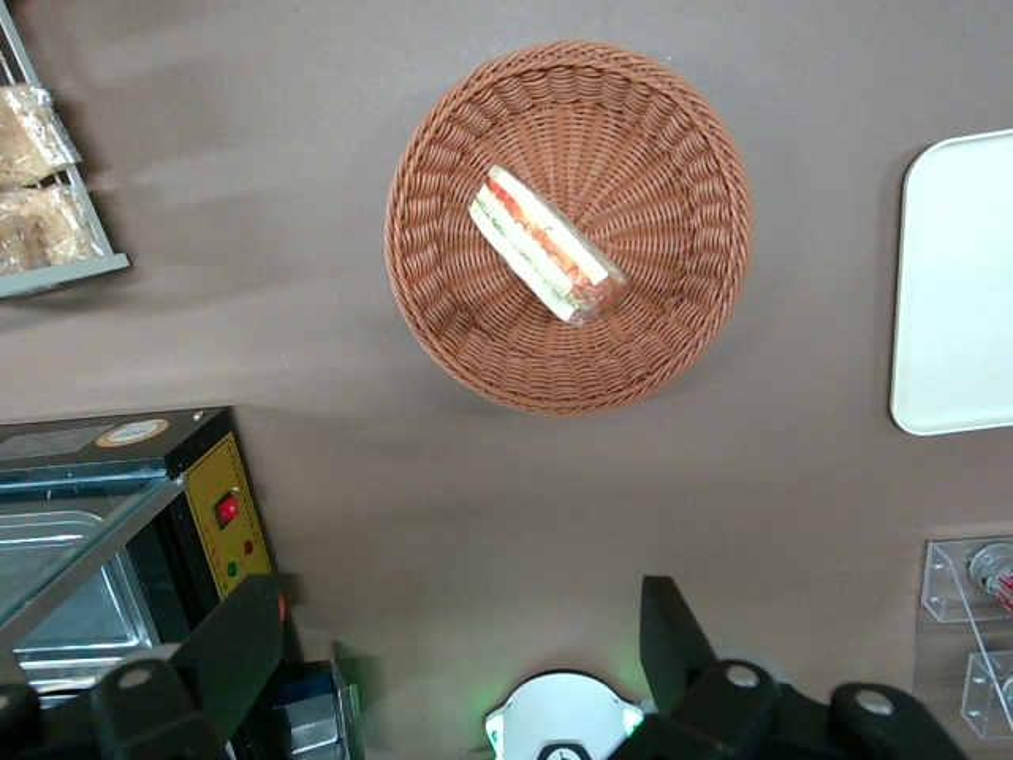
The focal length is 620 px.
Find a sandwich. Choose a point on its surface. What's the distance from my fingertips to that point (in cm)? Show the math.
Where the fingertips would meet: pixel (465, 584), depth ~ 16.3 cm
Sandwich: pixel (546, 247), depth ~ 45.3 cm
Ahead = object depth - fingertip depth = 45.3 - 16.3 = 29.0 cm
Right of the fingertips ~ 3.9 cm
Down from the fingertips ~ -15.6 cm
Total distance = sqrt(ahead**2 + right**2 + down**2) = sqrt(29.0**2 + 3.9**2 + (-15.6)**2) = 33.2 cm
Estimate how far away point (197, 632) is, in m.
0.119
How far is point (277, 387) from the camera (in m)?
0.612
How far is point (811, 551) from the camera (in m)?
0.644
